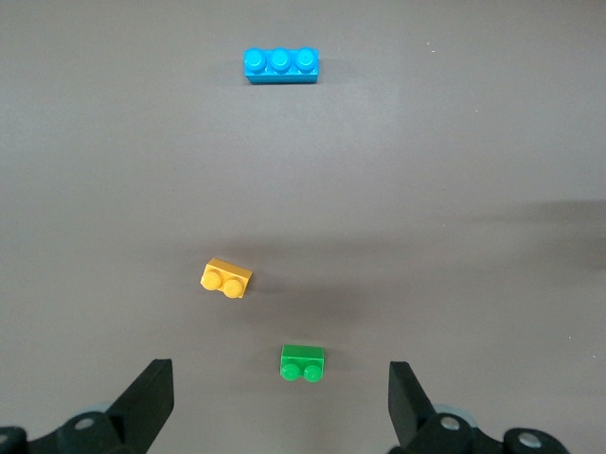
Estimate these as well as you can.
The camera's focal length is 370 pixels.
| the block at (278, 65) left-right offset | Left by 2.4 cm |
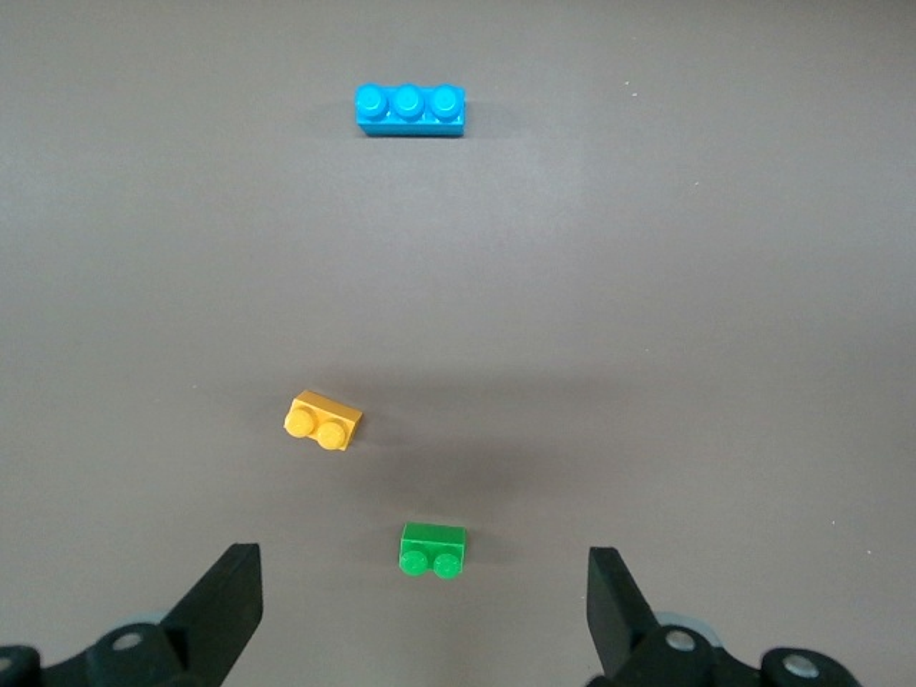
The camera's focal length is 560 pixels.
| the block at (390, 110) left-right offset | Left by 5.3 cm |
